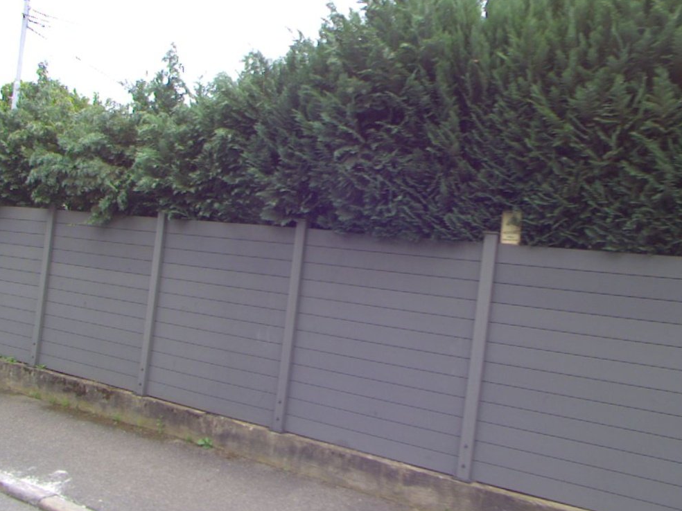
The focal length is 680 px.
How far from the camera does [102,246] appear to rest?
767cm

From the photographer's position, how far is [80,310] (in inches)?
306

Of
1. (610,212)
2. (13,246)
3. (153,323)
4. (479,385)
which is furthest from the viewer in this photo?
(13,246)

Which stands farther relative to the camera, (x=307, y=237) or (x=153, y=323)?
(x=153, y=323)

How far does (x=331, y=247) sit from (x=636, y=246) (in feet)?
8.27

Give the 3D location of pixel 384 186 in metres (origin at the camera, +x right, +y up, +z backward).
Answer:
(0.35, 0.53, -5.57)

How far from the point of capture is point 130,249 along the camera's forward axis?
743 centimetres

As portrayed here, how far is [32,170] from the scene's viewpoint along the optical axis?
7.61 meters

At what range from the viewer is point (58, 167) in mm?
7515

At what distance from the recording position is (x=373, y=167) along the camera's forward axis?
5546mm

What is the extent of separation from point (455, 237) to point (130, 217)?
3.76 meters

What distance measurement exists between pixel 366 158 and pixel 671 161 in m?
2.29

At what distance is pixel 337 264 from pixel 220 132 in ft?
5.24

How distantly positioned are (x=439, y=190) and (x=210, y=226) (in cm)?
252

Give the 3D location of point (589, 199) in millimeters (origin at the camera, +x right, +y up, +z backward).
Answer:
(1766, 375, -4884)

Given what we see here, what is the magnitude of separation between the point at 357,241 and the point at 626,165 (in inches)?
88.4

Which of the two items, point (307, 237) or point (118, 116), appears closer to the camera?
point (307, 237)

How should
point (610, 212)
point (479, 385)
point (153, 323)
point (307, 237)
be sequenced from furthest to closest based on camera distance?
point (153, 323), point (307, 237), point (479, 385), point (610, 212)

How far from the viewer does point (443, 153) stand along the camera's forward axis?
534 cm

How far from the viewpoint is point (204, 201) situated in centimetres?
701

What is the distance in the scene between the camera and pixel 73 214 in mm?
8003

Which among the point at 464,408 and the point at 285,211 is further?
the point at 285,211

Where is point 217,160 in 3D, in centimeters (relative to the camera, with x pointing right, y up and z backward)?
(-118, 87, -664)
